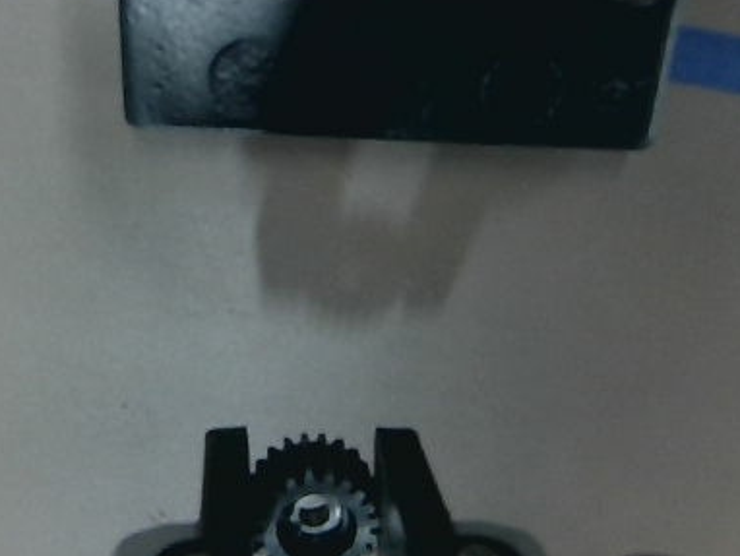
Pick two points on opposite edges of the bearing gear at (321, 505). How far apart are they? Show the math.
Physical size ≈ 1.6 cm
Edges: (260, 509), (370, 503)
Size in pixels = √((370 - 260)² + (509 - 503)²) = 110 px
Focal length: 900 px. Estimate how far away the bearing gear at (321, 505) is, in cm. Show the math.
Distance = focal length × physical size / size in pixels = 900 × 1.6 / 110 = 13.1 cm
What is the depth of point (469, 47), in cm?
14.6
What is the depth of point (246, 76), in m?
0.151
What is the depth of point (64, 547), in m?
0.219
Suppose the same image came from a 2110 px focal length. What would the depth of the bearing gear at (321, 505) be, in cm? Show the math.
Distance = focal length × physical size / size in pixels = 2110 × 1.6 / 110 = 30.7 cm
